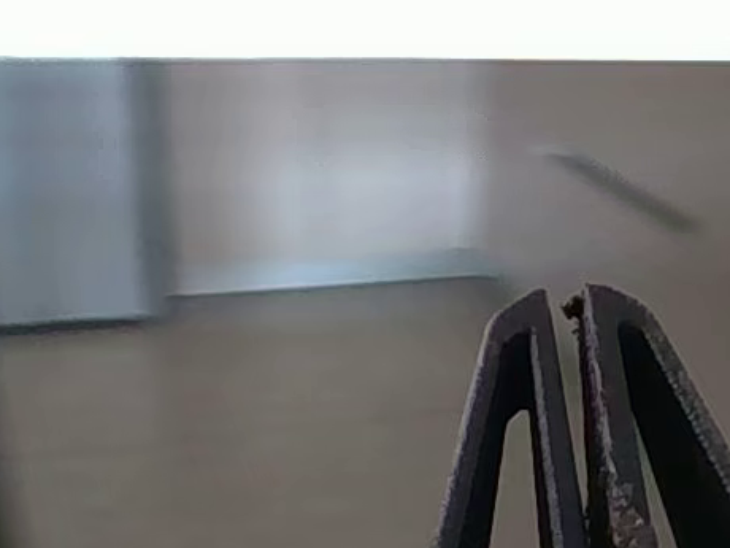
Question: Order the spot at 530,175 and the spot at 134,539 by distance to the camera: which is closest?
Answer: The spot at 134,539.

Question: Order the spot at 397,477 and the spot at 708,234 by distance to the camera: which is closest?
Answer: The spot at 708,234.

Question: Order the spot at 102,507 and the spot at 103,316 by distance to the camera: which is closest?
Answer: The spot at 102,507.

